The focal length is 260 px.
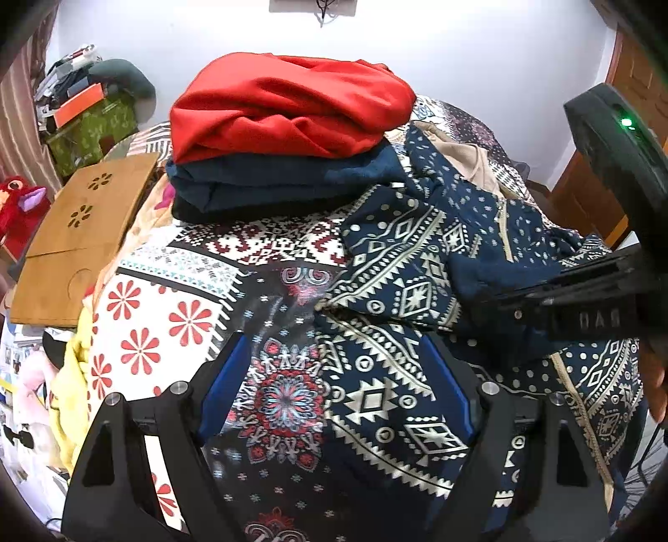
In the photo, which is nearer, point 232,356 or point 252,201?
point 232,356

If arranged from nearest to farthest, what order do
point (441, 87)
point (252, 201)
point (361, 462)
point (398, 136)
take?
point (361, 462) < point (252, 201) < point (398, 136) < point (441, 87)

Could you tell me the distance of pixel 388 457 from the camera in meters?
0.13

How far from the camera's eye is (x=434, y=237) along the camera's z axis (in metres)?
0.26

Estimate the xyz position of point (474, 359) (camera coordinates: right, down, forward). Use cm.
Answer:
(11.5, 7.5, 17.9)

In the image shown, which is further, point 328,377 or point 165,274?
point 165,274

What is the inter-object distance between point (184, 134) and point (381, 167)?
0.18 m

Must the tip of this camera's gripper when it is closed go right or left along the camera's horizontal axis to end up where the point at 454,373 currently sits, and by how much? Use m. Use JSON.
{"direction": "right", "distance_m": 0.043}

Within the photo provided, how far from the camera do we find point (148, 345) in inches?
6.37

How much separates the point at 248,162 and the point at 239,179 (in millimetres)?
22

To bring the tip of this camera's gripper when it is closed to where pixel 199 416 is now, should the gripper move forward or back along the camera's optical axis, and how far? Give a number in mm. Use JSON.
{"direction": "back", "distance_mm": 72}

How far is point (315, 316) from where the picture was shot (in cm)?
20.0

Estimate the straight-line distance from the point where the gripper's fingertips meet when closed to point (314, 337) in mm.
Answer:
73

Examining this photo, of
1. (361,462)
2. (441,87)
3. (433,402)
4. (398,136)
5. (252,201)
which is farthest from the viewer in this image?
(441,87)

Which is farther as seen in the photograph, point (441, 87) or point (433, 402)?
point (441, 87)

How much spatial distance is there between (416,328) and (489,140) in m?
0.71

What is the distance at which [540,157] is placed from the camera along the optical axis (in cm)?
141.0

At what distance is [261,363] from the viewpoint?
18.8cm

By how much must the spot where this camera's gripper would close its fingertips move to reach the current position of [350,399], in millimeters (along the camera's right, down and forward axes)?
(11, 54, 28)

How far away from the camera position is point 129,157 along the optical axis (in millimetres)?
504

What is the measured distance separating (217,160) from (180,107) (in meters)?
0.06

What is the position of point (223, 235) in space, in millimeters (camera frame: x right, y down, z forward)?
(-120, -35, 256)

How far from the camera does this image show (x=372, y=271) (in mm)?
201

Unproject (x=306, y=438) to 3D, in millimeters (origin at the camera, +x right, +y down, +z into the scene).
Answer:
(-20, 118, 149)

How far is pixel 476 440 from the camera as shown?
52mm

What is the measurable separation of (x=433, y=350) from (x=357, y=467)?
0.11 m

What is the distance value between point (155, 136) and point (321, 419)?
974 mm
